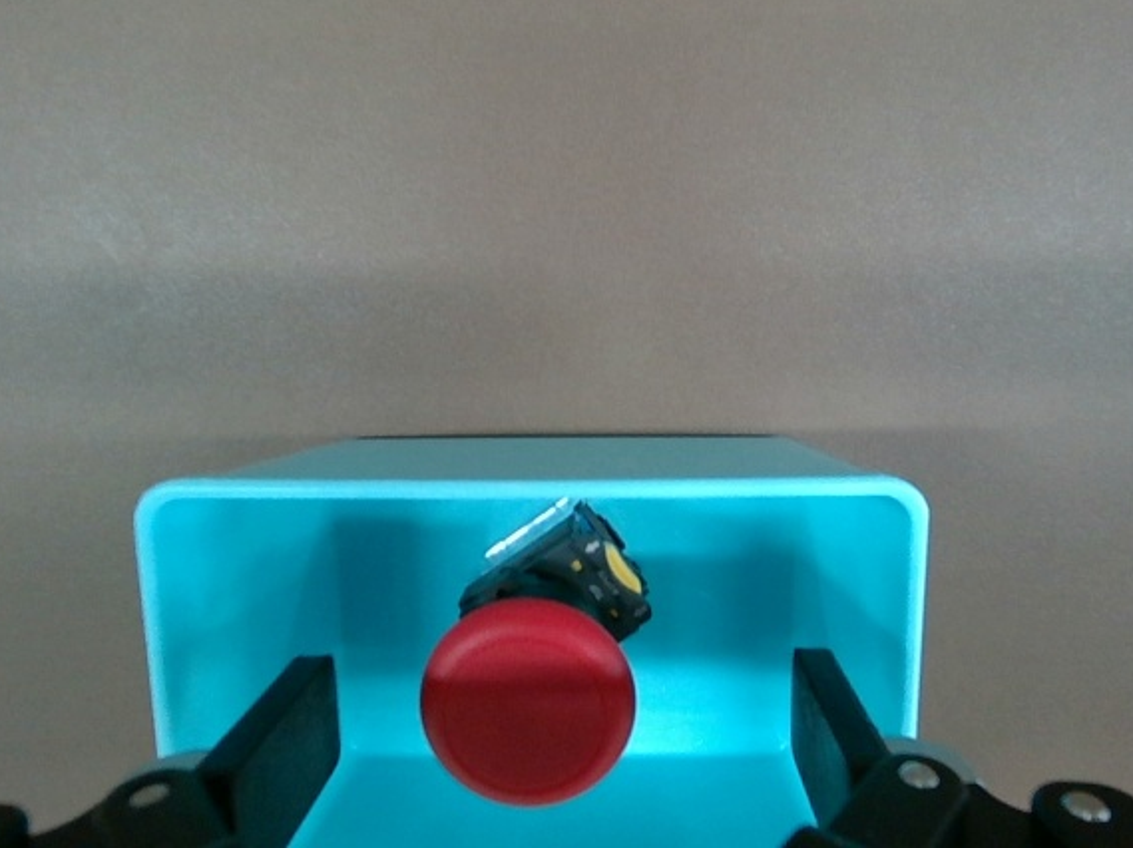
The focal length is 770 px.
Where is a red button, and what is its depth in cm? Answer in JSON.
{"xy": [528, 699], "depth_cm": 14.4}
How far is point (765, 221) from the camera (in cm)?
20.6
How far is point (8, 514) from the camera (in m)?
0.220
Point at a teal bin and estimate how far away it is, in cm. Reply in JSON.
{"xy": [339, 550], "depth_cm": 22.1}
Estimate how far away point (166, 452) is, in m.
0.217
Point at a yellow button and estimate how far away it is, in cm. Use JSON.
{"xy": [618, 564], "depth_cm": 18.3}
